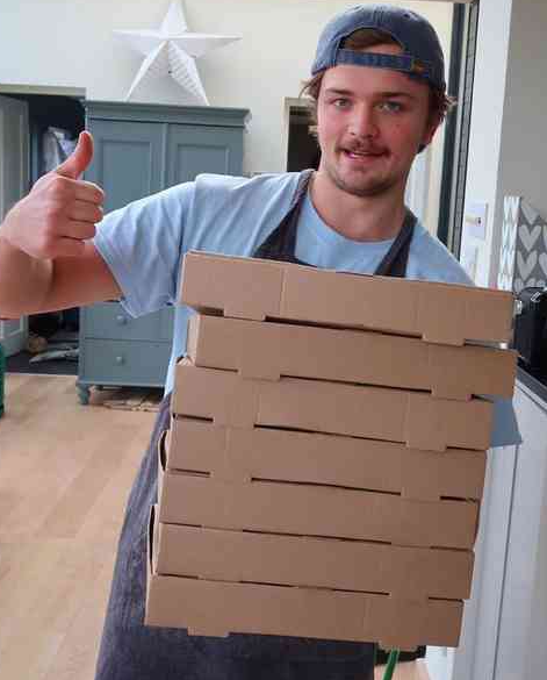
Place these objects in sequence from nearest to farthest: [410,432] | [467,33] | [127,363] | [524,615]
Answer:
[410,432]
[524,615]
[467,33]
[127,363]

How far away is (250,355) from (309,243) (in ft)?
1.03

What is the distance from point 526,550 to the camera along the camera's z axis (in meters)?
1.53

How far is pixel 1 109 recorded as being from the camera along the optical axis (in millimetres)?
5879

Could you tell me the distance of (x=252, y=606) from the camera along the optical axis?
919 millimetres

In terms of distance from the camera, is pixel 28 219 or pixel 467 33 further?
pixel 467 33

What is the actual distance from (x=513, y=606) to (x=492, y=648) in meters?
0.19

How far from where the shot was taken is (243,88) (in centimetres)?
523

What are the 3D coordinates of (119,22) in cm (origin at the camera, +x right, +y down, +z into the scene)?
(-101, -208, 514)

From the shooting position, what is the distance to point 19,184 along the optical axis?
636cm

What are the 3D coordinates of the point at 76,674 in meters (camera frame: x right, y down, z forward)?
(-0.56, 0.95, 2.26)

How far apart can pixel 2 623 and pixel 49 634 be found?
16 centimetres

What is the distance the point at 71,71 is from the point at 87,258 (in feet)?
15.0

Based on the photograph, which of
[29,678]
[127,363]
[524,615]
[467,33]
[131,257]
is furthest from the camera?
[127,363]

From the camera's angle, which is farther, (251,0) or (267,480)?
(251,0)

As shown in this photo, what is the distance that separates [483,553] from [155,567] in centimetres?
116

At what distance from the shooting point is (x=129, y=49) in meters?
5.18

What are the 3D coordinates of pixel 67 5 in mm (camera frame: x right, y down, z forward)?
(-1350, -2198, 5160)

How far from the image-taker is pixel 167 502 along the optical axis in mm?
901

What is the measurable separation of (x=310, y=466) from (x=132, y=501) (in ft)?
1.49

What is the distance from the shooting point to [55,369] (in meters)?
5.81

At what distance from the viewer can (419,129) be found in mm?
1083

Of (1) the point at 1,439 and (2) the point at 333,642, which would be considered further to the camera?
(1) the point at 1,439
